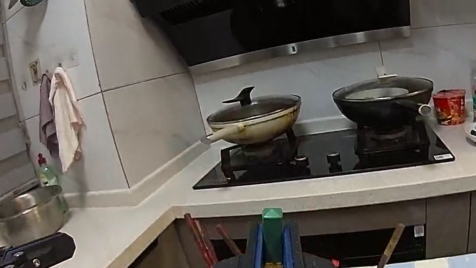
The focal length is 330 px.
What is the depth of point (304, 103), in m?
1.322
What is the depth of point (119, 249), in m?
0.687
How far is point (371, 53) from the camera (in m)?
1.201
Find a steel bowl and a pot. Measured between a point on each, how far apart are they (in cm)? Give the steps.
Steel bowl: at (35, 215), depth ≈ 77.5 cm
Pot: at (259, 120), depth ≈ 98.3 cm
Difference in the image plane ≈ 70.6 cm
Depth difference = 98.3 − 77.5 = 20.8 cm
Distance = √(difference in the image plane² + depth difference²) = √(70.6² + 20.8²) = 73.6 cm
